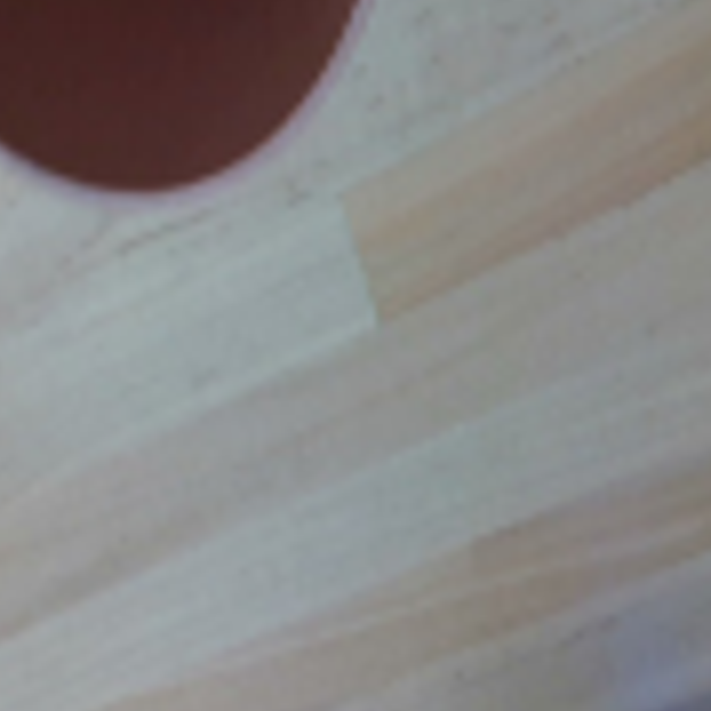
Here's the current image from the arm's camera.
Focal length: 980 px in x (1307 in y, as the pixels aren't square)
Query: If you stretched a string from the spot at (275, 643) straight to the spot at (91, 283), how long would it be?
A) 7.4 inches
B) 1.6 inches
C) 4.5 inches
D) 2.7 inches
Result: C) 4.5 inches
Query: which one closer to camera, the spot at (315, 611) or the spot at (91, 283)?
A) the spot at (91, 283)
B) the spot at (315, 611)
Result: A) the spot at (91, 283)
Query: How do the spot at (27, 659) and the spot at (467, 123) compare, which is closer to the camera?
A) the spot at (27, 659)
B) the spot at (467, 123)
Result: B) the spot at (467, 123)
Query: For this image, determine the depth of the spot at (603, 435).
A) 7.9 inches
B) 11.6 inches
Result: B) 11.6 inches
Query: how far between the spot at (467, 123) and the spot at (27, 659)
A) 12.4 inches
B) 31.0 inches
C) 19.6 inches
D) 7.8 inches
Result: D) 7.8 inches
Query: Measure the spot at (315, 611) to the spot at (603, 435), straight line.
A) 7.3 inches
B) 4.0 inches
C) 24.4 inches
D) 13.3 inches
Result: B) 4.0 inches
Query: How far is the spot at (51, 691) from where the picture was taken?
A) 22.6 inches
B) 13.2 inches
C) 65.9 inches
D) 38.6 inches
Result: B) 13.2 inches
Query: Say the depth of the spot at (275, 643).
A) 12.9 inches
B) 6.3 inches
Result: A) 12.9 inches
